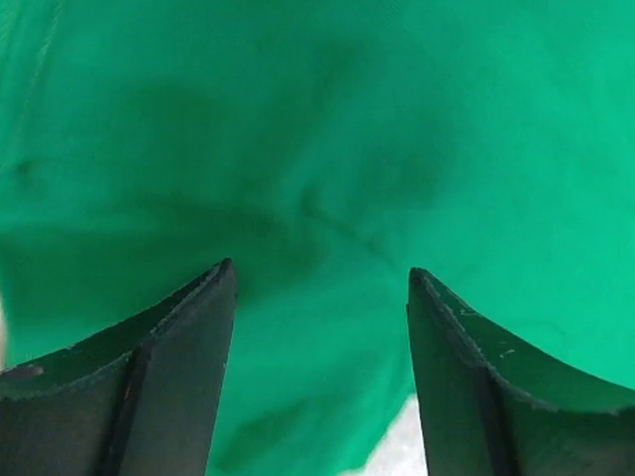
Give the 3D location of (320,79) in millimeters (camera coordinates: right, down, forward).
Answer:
(1, -43, 144)

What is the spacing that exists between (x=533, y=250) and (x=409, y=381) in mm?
79

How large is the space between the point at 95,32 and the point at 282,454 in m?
0.180

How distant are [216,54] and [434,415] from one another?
9.7 centimetres

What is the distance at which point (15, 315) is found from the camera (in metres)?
0.159

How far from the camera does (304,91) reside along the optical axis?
145 mm

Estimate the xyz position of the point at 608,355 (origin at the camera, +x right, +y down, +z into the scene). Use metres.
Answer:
(0.161, 0.065, 0.293)

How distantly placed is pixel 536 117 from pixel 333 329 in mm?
105

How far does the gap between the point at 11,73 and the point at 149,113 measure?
3.1 centimetres

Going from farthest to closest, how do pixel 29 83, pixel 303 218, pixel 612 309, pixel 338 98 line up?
pixel 612 309
pixel 303 218
pixel 338 98
pixel 29 83

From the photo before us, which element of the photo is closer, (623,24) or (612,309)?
(623,24)

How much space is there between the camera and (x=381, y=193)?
175 millimetres

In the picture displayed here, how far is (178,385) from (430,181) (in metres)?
0.109

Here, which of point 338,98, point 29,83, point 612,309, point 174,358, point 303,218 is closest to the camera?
point 174,358

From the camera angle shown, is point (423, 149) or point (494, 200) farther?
point (494, 200)

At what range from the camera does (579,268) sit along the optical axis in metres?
0.234

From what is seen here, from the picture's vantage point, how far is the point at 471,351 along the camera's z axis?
88 mm

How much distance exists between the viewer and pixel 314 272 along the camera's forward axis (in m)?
0.186

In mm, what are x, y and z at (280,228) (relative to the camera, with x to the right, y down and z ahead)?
(-11, -3, 170)

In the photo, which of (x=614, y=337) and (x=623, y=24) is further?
(x=614, y=337)

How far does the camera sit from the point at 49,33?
118mm

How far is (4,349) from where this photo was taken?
16.6 centimetres

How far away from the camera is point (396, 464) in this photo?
28.8 cm
